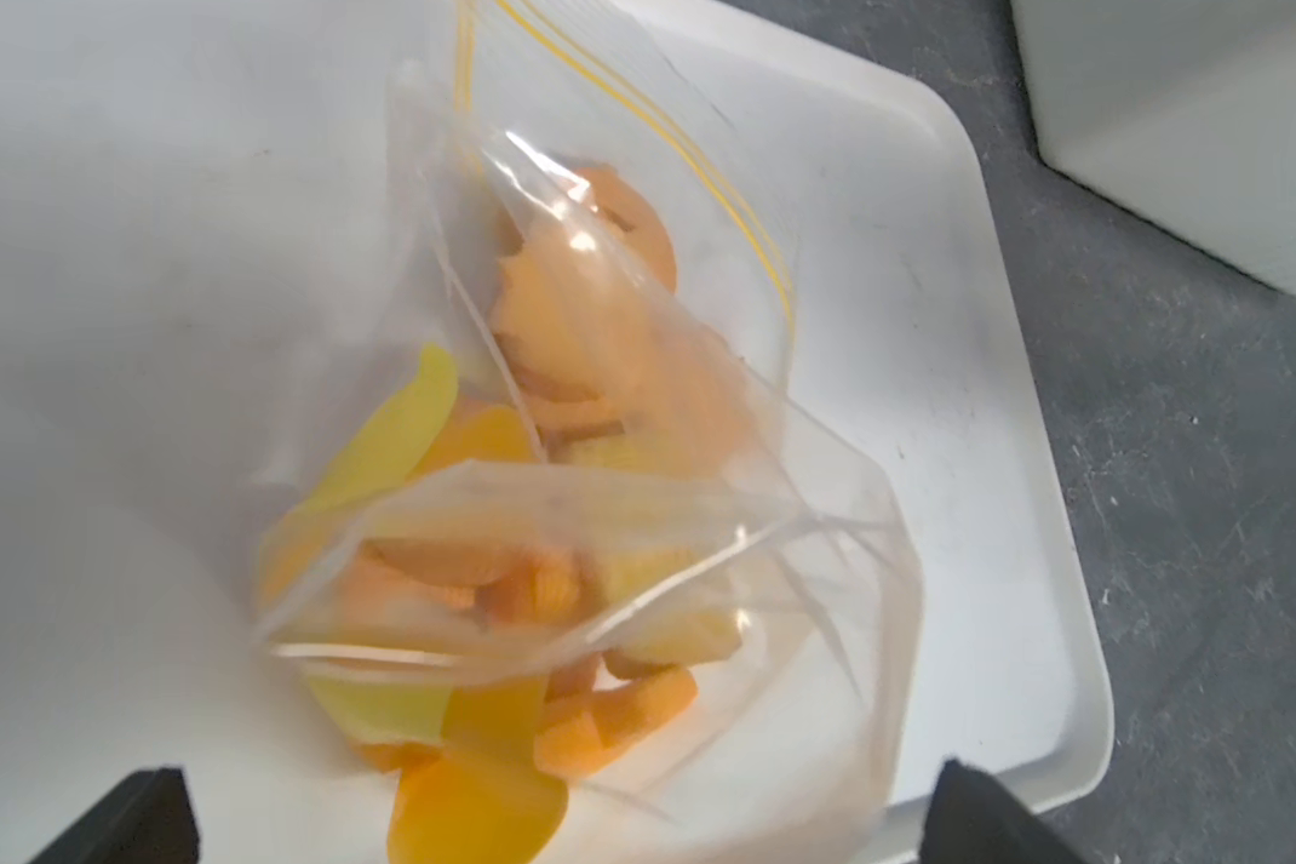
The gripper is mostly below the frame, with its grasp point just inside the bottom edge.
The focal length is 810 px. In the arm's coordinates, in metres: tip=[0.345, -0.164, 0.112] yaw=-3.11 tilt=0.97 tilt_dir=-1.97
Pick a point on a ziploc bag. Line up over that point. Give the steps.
Ziploc bag: at (625, 701)
Spot straight below the gripper: (314, 769)
Error right in the image ≈ 0.048 m
Error up in the image ≈ 0.012 m
Image right, in the arm's axes = (cos(yaw), sin(yaw)) = (cos(-3.11), sin(-3.11)) = (-1.000, -0.032)
Image up, in the arm's axes = (-sin(yaw), cos(yaw)) = (0.032, -1.000)
Move = error right × image right + error up × image up = 0.048 × (-1.000, -0.032) + 0.012 × (0.032, -1.000) = (-0.048, -0.014) m
New position = tip + move = (0.345, -0.164) + (-0.048, -0.014) = (0.297, -0.178) m
Length of the move = √((-0.048)² + (-0.014)²) = 0.050 m
Lined up before the move (within 0.02 m)? 0.050 ≥ 0.02, so no
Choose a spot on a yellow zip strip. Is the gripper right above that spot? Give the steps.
Yellow zip strip: at (738, 206)
Spot straight below the gripper: (314, 769)
Error right in the image ≈ 0.133 m
Error up in the image ≈ 0.167 m
Image right, in the arm's axes = (cos(yaw), sin(yaw)) = (cos(-3.11), sin(-3.11)) = (-1.000, -0.032)
Image up, in the arm's axes = (-sin(yaw), cos(yaw)) = (0.032, -1.000)
Move = error right × image right + error up × image up = 0.133 × (-1.000, -0.032) + 0.167 × (0.032, -1.000) = (-0.128, -0.171) m
New position = tip + move = (0.345, -0.164) + (-0.128, -0.171) = (0.217, -0.335) m
Length of the move = √((-0.128)² + (-0.171)²) = 0.214 m
Lined up (within 0.02 m)? 0.214 ≥ 0.02, so no
